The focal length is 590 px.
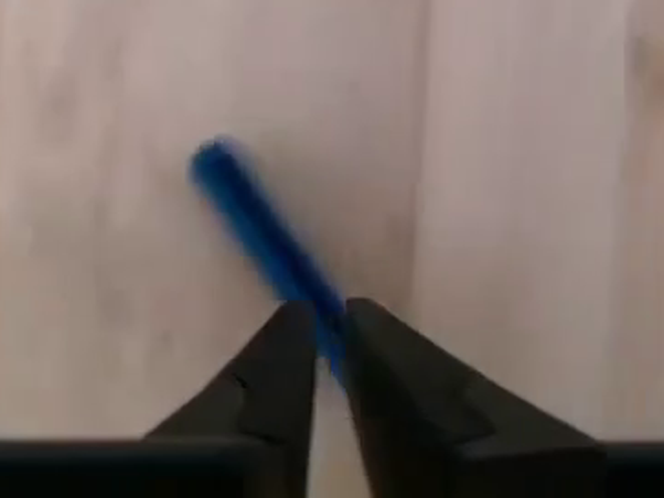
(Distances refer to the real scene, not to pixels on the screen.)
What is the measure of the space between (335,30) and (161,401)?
0.295 feet

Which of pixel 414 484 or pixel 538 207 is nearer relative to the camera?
pixel 414 484

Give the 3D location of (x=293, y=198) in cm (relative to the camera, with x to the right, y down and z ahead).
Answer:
(-0.9, -1.1, 13.0)

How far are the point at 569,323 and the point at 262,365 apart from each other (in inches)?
3.56

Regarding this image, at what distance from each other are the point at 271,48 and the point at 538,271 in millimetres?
78

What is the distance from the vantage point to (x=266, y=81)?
127 millimetres

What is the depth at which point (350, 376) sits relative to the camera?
98mm

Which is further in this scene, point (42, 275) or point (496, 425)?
point (42, 275)

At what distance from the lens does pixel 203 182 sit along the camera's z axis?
12.3 centimetres

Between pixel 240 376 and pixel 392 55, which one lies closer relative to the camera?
pixel 240 376

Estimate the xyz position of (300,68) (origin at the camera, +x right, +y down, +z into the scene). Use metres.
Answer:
(-0.007, -0.039, 0.128)

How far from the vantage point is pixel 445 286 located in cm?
13.7

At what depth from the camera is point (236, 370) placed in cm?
7.6

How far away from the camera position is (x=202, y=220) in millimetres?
126

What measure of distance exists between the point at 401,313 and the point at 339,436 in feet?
0.10

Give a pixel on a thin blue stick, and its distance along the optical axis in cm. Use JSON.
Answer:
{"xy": [258, 224], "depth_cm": 12.5}

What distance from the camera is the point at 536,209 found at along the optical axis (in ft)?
0.46

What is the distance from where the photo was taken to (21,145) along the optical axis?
0.391 ft
